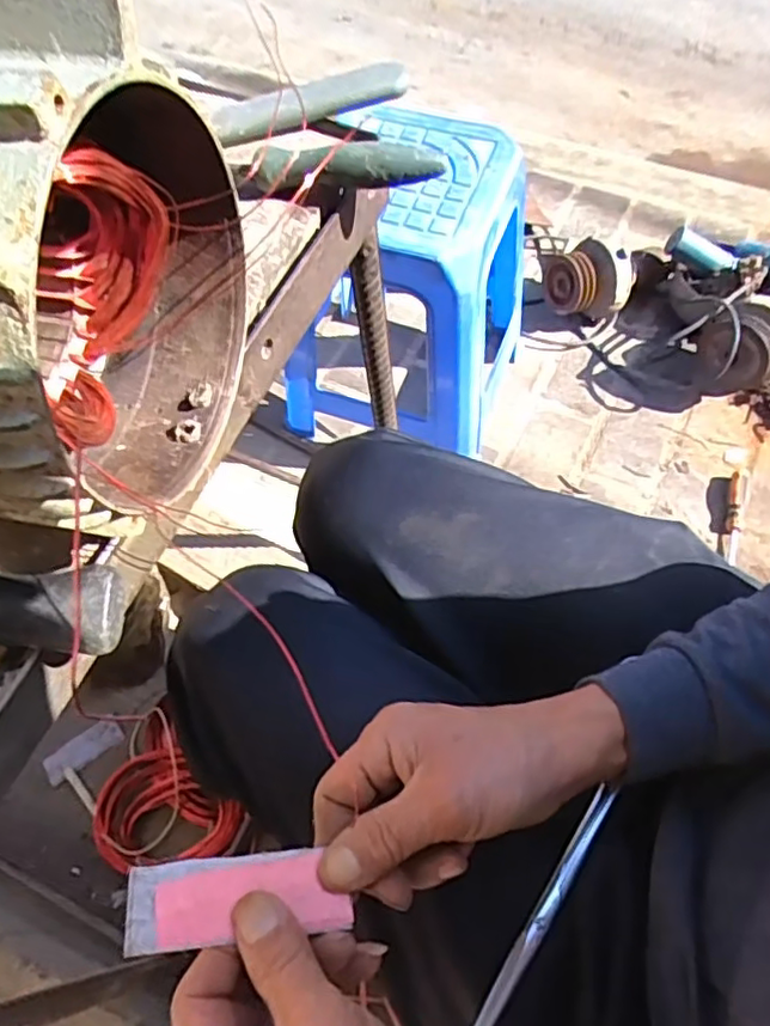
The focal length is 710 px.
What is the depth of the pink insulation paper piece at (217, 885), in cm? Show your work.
Endpoints: (124, 925), (350, 897)
Real size ≈ 9.8 cm
Size in the image = √((350 − 124)² + (925 − 897)²) = 228 px
Depth = focal length × real size ÷ size in the image = 710 × 9.8 ÷ 228 = 30.5 cm
